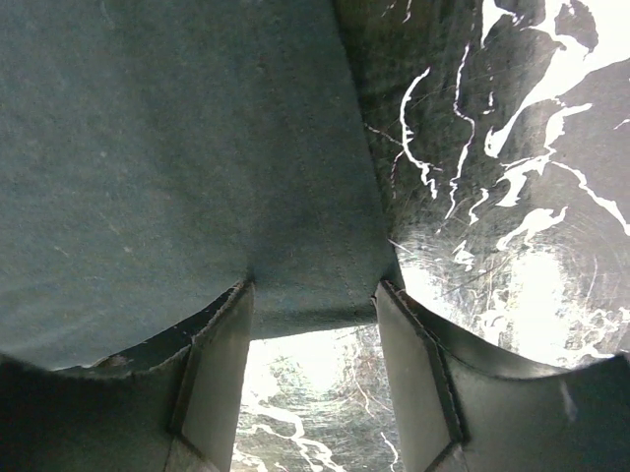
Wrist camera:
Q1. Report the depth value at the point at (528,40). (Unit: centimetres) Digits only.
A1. 9.7

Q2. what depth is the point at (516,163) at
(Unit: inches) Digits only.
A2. 4.6

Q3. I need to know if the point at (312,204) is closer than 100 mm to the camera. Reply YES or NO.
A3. NO

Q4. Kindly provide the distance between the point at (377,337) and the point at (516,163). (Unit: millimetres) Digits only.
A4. 93

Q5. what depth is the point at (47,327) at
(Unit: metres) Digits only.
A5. 0.180

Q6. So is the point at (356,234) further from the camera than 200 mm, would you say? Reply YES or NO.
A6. NO

